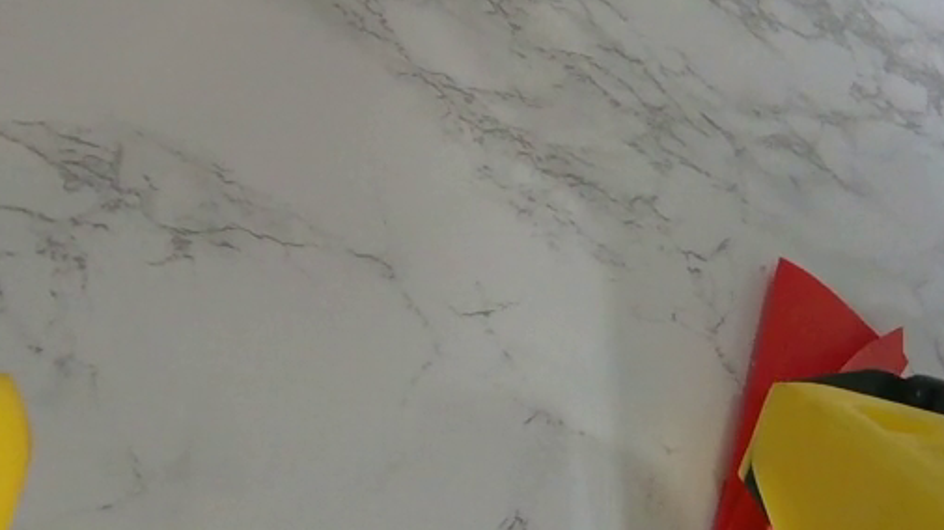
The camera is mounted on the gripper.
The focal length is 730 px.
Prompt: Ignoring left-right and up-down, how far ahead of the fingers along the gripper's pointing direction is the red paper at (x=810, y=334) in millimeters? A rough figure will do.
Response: 172 mm

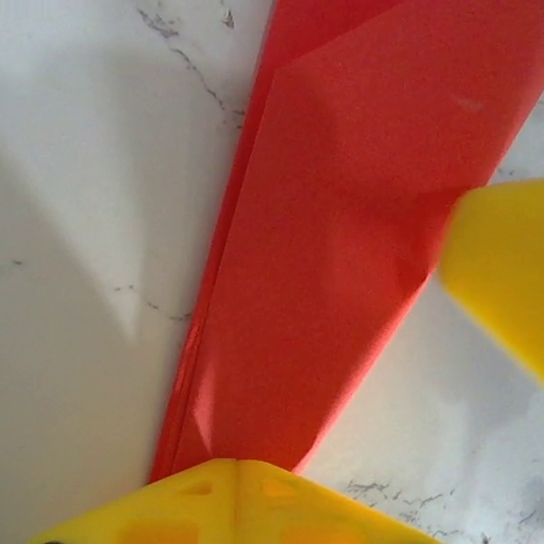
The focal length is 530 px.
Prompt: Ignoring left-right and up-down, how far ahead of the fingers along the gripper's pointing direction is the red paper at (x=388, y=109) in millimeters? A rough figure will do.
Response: 44 mm

